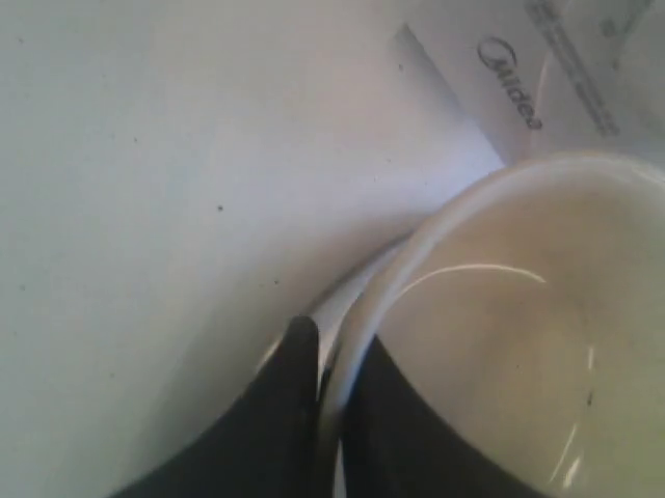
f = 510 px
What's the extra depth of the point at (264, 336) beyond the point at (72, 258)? 1.1 in
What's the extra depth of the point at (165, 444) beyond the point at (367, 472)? 3.3 in
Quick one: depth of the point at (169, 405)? 6.1 in
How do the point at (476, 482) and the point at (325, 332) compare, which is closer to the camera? The point at (476, 482)
